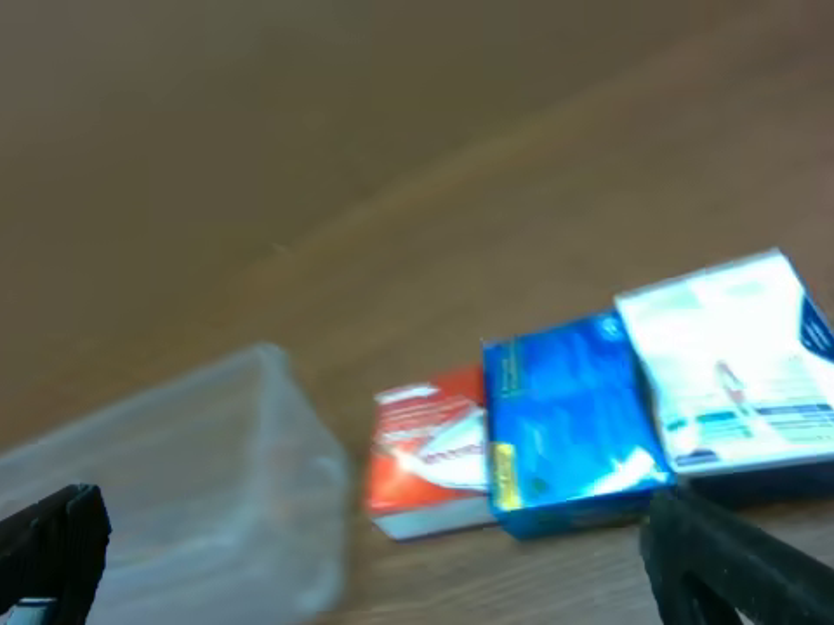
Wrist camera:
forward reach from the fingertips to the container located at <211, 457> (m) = 0.25
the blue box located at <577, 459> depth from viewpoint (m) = 0.26
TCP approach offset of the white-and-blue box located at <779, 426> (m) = 0.11
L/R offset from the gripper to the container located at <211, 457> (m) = 0.11 left
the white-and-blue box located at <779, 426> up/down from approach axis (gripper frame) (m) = 0.06 down
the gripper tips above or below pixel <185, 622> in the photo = above
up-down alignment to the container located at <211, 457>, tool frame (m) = 0.19 down
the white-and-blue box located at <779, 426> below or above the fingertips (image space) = above
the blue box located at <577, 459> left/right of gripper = right
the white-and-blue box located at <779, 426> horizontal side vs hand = right
